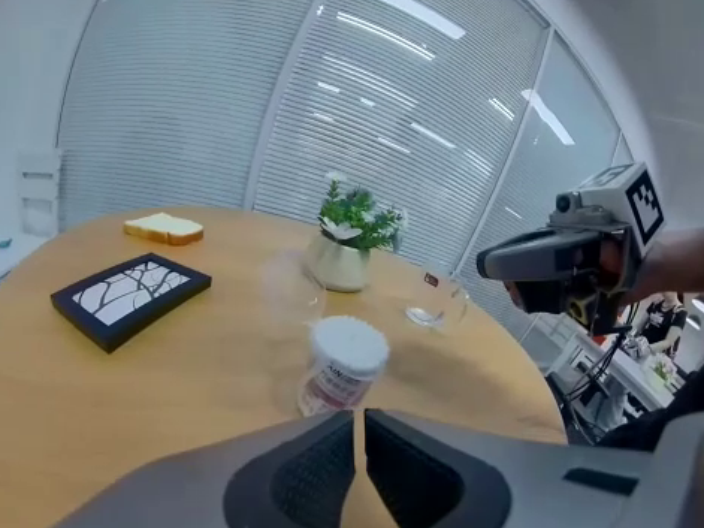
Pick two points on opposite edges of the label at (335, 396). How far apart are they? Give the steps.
Real size ≈ 3.7 cm
Opposite edges: (305, 382), (354, 405)
Size in pixels = √((354 − 305)² + (405 − 382)²) = 54 px
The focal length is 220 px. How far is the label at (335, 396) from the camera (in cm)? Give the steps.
Depth = focal length × real size ÷ size in pixels = 220 × 3.7 ÷ 54 = 15.1 cm
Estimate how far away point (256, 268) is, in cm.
36.3
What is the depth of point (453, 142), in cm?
87.0
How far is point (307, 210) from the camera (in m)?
0.904
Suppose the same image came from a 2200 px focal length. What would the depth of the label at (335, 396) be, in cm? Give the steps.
Depth = focal length × real size ÷ size in pixels = 2200 × 3.7 ÷ 54 = 150.7 cm
